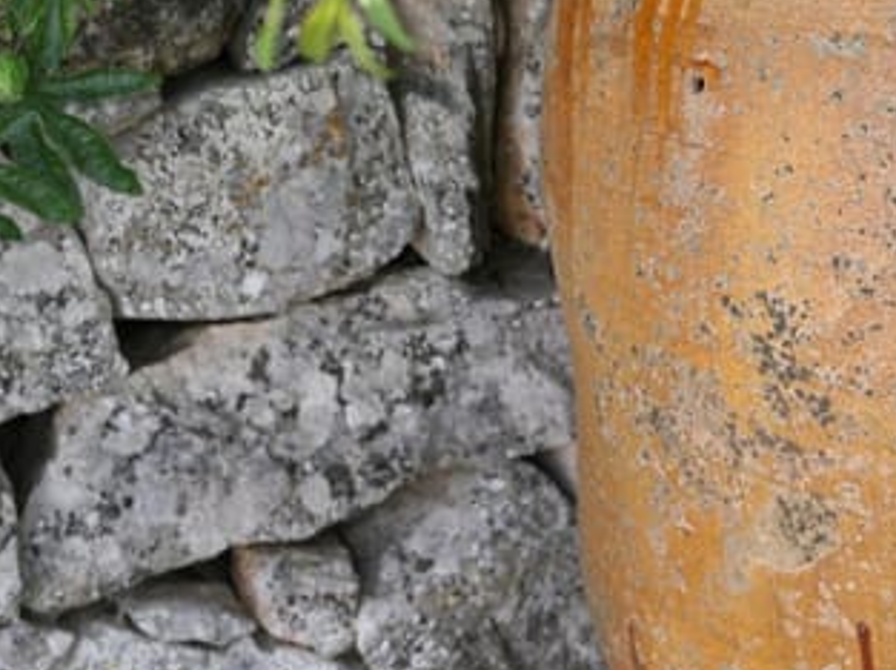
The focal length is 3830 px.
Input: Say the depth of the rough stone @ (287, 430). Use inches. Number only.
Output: 92.1
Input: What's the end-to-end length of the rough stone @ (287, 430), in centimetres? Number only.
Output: 34.7
